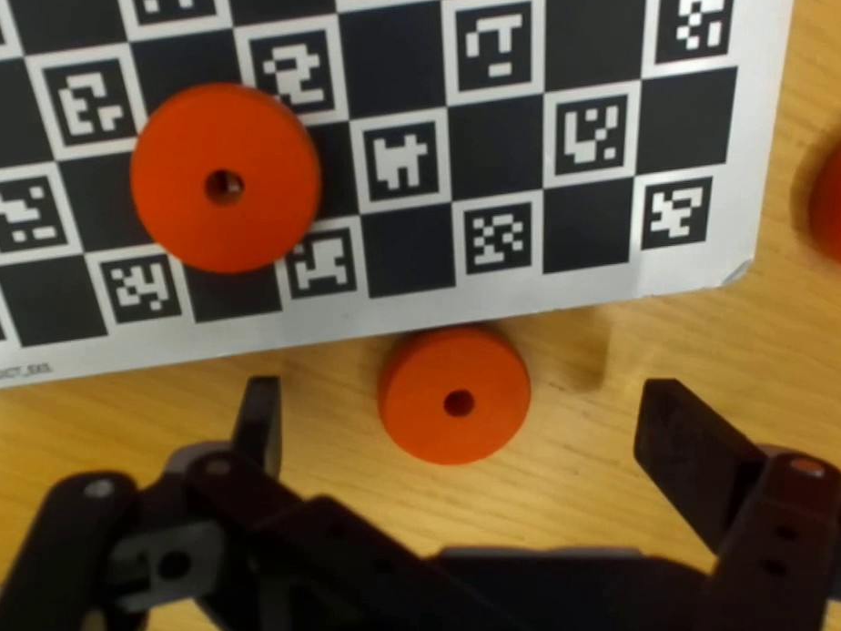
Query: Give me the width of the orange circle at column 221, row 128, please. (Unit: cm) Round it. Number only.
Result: 4
